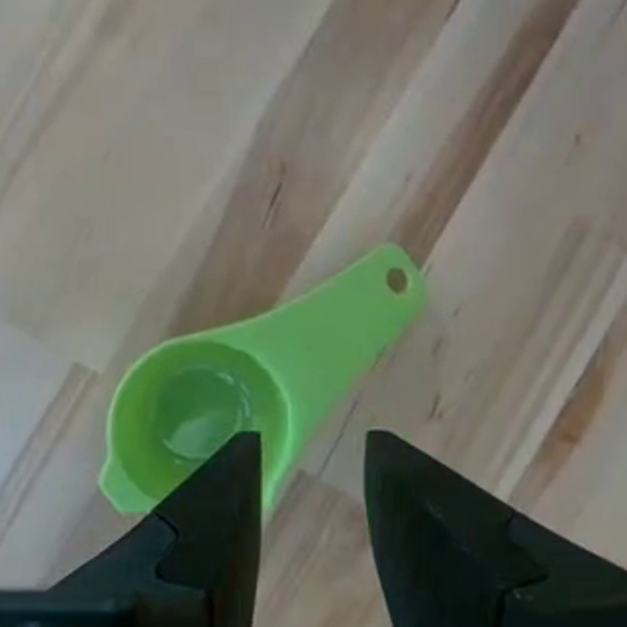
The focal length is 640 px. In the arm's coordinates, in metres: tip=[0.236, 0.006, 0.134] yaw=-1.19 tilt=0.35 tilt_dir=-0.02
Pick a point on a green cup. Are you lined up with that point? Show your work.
Green cup: pixel (218, 402)
Going straight down, the gripper lands at: (238, 392)
Offset right in the image ≈ -0.008 m
Offset up in the image ≈ -0.003 m
Image right, in the arm's axes = (cos(yaw), sin(yaw)) = (cos(-1.19), sin(-1.19)) = (0.372, -0.928)
Image up, in the arm's axes = (-sin(yaw), cos(yaw)) = (0.928, 0.372)
Move = offset right × image right + offset up × image up = -0.008 × (0.372, -0.928) + (-0.003) × (0.928, 0.372) = (-0.006, 0.006) m
Target = tip + move = (0.236, 0.006) + (-0.006, 0.006) = (0.230, 0.012) m
Distance to move = √((-0.006)² + 0.006²) = 0.008 m
Lined up (within 0.02 m)? 0.008 < 0.02, so yes
